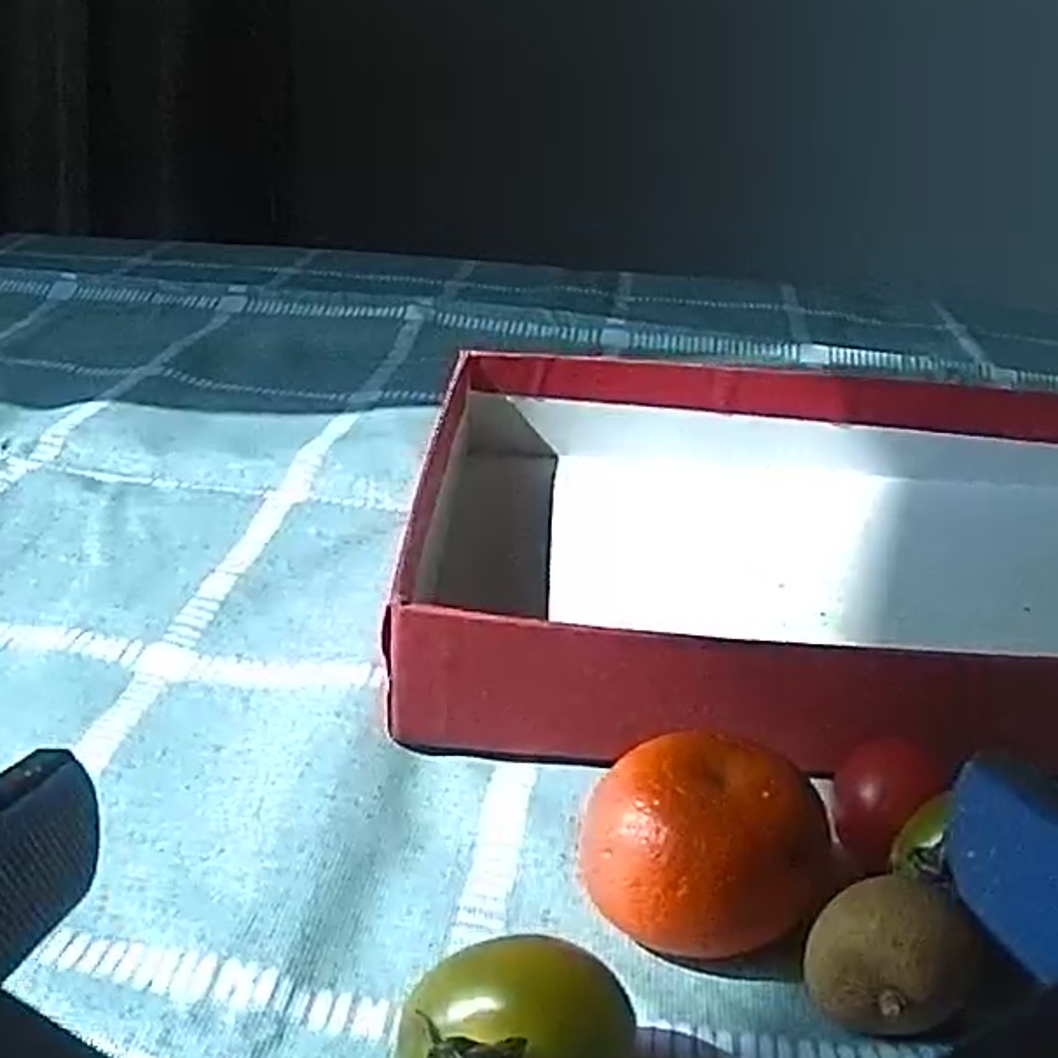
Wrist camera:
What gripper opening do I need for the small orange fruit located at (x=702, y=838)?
4.5 centimeters
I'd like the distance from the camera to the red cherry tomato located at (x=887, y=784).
24.3 centimeters
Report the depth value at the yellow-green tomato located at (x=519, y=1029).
16.3 centimeters
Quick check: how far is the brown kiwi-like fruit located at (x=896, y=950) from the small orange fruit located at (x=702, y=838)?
3.9 centimeters
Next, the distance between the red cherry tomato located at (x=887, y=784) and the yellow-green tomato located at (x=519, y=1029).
10.7 centimeters
